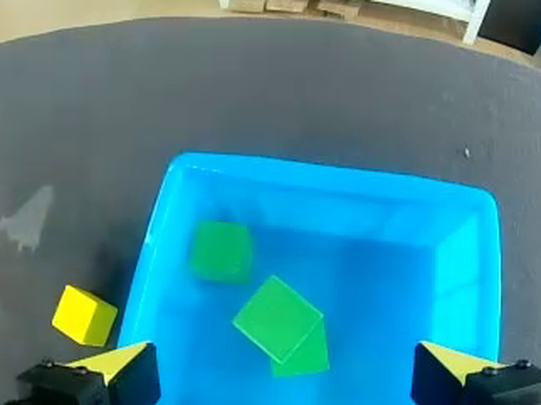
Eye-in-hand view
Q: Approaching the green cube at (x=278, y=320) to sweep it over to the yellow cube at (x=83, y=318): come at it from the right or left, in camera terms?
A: Right
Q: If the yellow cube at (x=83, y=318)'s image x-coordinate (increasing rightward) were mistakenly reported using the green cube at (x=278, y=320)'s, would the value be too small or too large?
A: Too large
